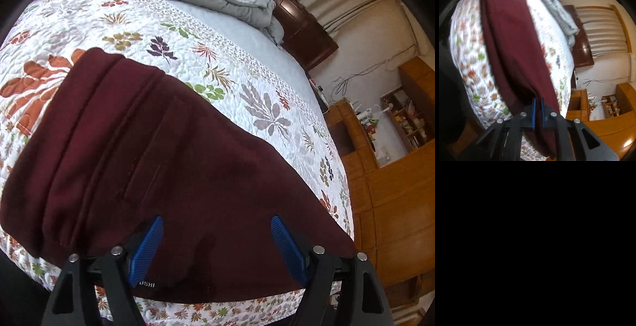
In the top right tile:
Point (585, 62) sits 162.1 centimeters from the camera.
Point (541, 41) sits 26.1 centimeters from the camera.
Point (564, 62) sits 52.9 centimeters from the camera.
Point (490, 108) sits 9.0 centimeters from the camera.
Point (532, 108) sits 8.7 centimeters from the camera.
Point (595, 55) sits 143.3 centimeters from the camera.
